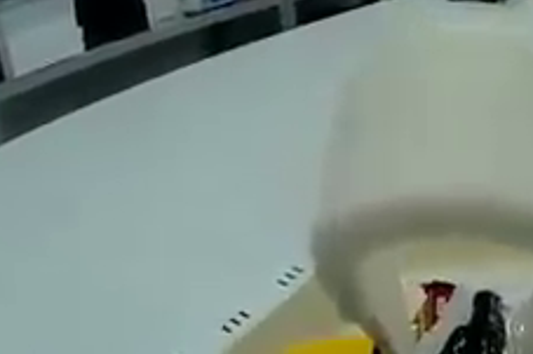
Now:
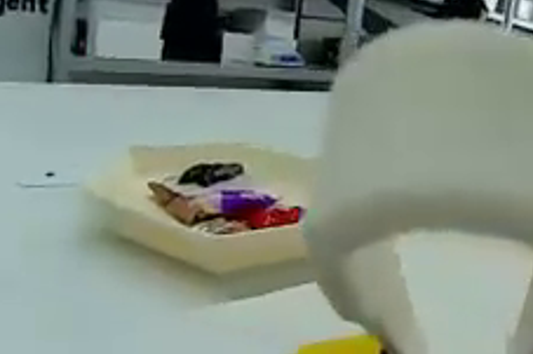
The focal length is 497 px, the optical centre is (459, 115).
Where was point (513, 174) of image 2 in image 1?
moved
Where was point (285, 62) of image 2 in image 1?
[217, 2]
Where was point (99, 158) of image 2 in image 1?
[130, 336]
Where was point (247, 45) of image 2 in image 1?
out of view
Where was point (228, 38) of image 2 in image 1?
out of view
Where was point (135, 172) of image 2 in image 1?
out of view
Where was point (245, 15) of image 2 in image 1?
out of view
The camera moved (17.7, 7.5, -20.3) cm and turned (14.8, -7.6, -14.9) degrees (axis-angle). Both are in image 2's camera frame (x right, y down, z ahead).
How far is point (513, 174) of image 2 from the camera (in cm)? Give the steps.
Match in image 1: it moved, so can't triangulate
Estimated depth: about 5.2 cm
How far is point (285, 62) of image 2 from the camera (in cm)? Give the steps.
Match in image 1: (217, 2)
Lens distortion: too large to triangulate
Estimated depth: about 240.6 cm
